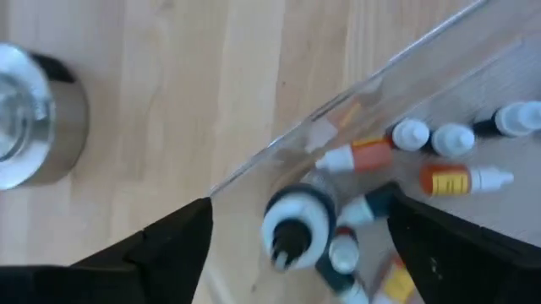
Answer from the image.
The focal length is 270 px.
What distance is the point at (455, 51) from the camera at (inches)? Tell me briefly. The camera is separated from the point at (455, 51) by 7.2 in.
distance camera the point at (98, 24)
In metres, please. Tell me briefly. The camera is separated from the point at (98, 24) by 0.243 m.
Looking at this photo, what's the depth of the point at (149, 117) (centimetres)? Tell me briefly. The distance from the camera to the point at (149, 117) is 23.6 cm.
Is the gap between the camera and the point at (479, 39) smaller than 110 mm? Nope
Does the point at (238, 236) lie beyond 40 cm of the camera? Nope
